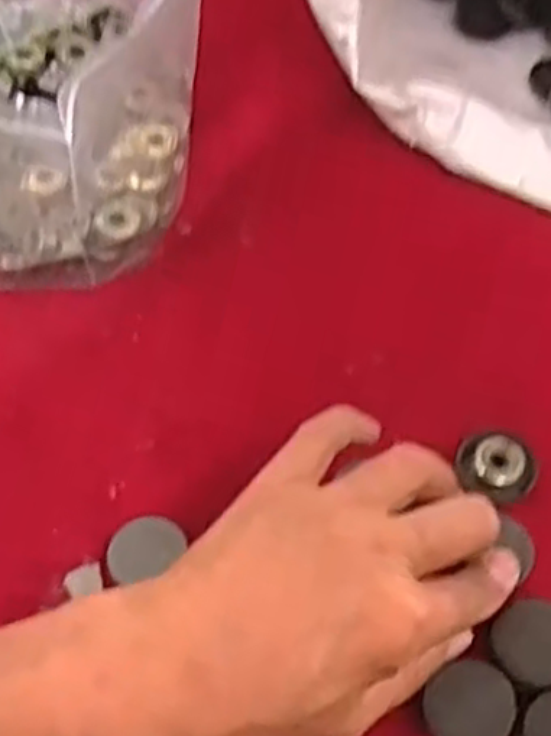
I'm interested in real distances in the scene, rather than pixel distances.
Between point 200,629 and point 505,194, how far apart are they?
291 millimetres

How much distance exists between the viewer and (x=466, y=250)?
497 mm

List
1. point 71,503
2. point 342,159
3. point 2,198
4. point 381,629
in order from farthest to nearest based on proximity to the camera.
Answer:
point 342,159 > point 2,198 > point 71,503 > point 381,629

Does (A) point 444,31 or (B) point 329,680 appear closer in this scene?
(B) point 329,680

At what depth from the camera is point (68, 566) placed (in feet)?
1.339

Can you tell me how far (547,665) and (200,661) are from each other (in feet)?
0.456

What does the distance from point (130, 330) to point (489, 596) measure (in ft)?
0.668

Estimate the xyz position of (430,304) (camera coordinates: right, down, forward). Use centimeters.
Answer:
(7.4, -3.0, 48.4)

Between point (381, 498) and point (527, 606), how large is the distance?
8.0cm

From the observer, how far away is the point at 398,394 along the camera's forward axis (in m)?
0.464

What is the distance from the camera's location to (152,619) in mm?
323

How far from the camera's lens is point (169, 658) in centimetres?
31.6

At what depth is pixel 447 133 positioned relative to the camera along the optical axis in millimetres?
517

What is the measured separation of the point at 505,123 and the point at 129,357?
0.223 metres

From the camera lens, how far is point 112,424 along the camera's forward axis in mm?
443

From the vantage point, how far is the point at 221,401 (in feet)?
1.506

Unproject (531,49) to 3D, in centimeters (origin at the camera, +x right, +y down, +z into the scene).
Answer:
(14.2, -17.8, 57.3)

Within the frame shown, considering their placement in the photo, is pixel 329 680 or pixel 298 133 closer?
pixel 329 680

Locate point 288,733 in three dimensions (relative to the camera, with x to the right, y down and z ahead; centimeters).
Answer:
(0.4, 11.8, 31.9)

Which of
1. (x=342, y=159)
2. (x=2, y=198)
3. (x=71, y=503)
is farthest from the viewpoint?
(x=342, y=159)

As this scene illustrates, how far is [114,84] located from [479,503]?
0.282m

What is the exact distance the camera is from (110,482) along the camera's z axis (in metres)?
0.429

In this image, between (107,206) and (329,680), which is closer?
(329,680)
